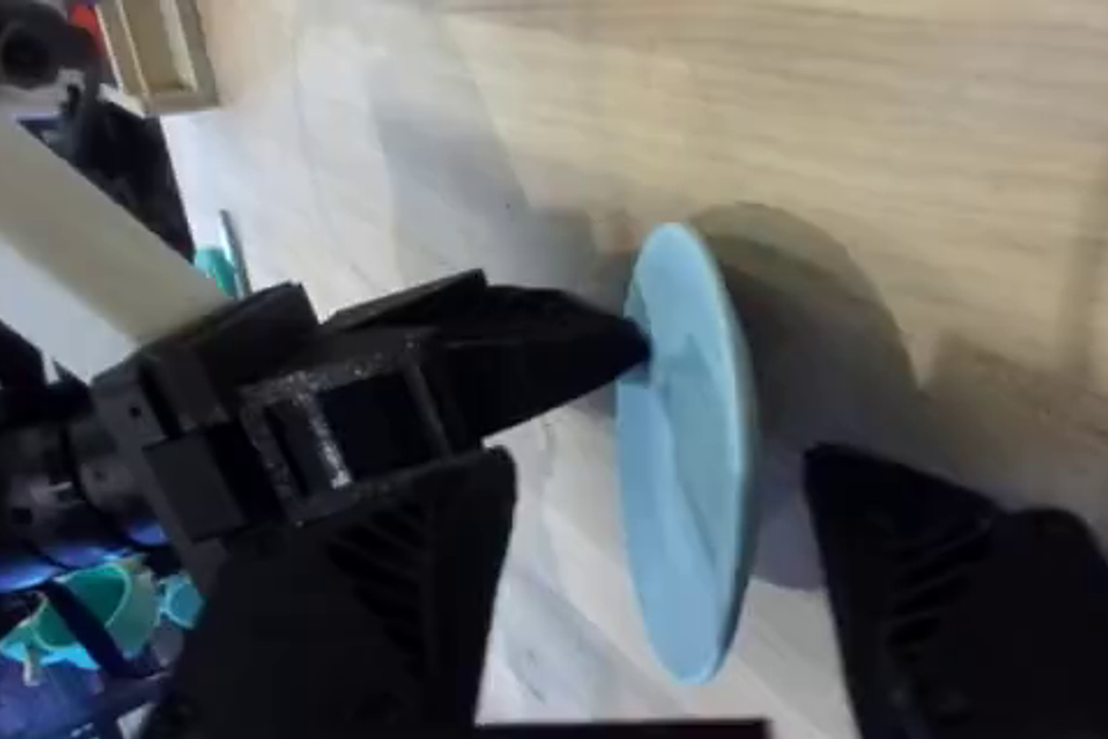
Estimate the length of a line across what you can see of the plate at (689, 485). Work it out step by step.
Real size ≈ 10.8 cm
Edge pixels: (686, 225), (686, 682)
Size in pixels = 682 - 225 = 457 px
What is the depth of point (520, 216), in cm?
29.0
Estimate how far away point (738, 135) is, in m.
0.201
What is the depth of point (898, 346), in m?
0.186
